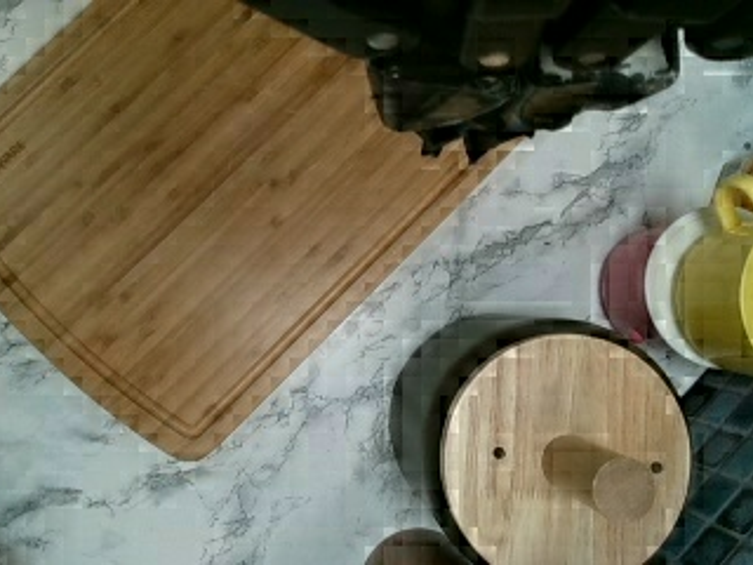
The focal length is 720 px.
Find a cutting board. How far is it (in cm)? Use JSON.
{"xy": [177, 196], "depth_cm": 53.1}
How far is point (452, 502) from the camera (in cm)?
39.5
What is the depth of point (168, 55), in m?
0.53
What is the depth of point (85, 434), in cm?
53.5
